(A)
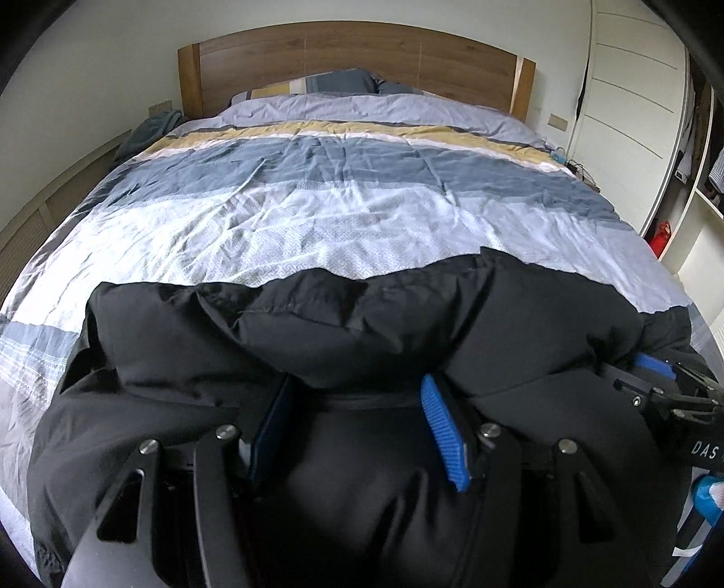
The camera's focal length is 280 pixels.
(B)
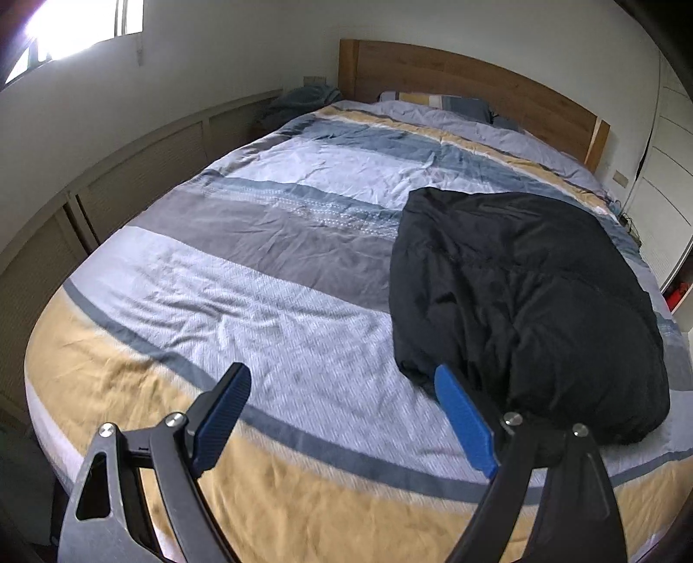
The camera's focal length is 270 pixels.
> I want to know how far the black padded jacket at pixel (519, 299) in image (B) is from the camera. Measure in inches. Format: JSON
{"answer_in": 8.9}
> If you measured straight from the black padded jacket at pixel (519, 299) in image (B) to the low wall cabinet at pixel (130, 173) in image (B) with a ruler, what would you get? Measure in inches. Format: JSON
{"answer_in": 50.6}
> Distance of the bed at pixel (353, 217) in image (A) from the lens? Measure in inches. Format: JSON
{"answer_in": 13.8}
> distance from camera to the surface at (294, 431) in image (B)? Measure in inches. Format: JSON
{"answer_in": 9.0}
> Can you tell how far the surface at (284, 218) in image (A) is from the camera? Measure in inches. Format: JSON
{"answer_in": 13.5}
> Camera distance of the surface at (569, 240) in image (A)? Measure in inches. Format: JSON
{"answer_in": 14.4}
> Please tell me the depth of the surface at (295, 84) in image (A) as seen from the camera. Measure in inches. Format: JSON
{"answer_in": 35.6}
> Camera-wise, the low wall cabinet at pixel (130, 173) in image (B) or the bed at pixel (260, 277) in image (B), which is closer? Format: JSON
{"answer": "bed"}
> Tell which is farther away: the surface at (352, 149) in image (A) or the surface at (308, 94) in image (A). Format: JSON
{"answer": "surface at (308, 94) in image (A)"}
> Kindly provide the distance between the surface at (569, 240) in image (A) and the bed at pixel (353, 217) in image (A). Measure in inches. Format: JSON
{"answer_in": 14.4}
